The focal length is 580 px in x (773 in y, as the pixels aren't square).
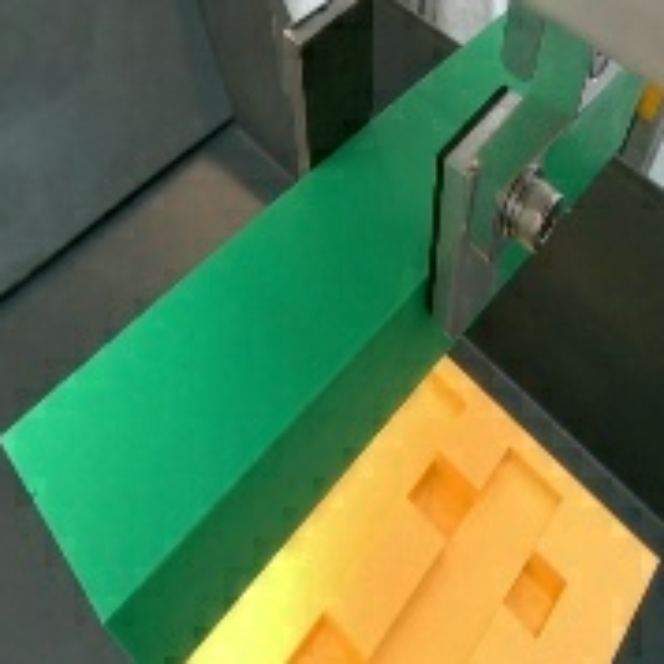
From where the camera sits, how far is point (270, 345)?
4.70 inches

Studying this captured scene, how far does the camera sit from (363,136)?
0.15 metres

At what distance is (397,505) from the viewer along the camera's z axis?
34.4cm

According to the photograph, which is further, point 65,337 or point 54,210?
point 54,210

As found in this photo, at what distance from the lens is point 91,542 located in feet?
0.33

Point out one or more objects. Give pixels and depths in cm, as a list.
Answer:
- bar (274,348): 11.9 cm

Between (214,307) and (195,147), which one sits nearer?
(214,307)

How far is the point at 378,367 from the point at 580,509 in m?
0.27

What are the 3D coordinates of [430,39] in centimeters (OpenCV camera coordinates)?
(6.9, -15.2, 40.2)

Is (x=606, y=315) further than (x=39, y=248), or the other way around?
(x=39, y=248)

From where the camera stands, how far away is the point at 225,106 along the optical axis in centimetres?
57.7

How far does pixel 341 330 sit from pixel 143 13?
0.50 m

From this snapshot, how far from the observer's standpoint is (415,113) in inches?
6.09

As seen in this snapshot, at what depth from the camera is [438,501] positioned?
0.37m

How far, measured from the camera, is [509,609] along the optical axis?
315 mm

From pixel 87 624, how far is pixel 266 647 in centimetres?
12.6

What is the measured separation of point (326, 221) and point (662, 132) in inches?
14.03

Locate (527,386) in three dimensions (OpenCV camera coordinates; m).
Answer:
(0.151, 0.031, 0.441)
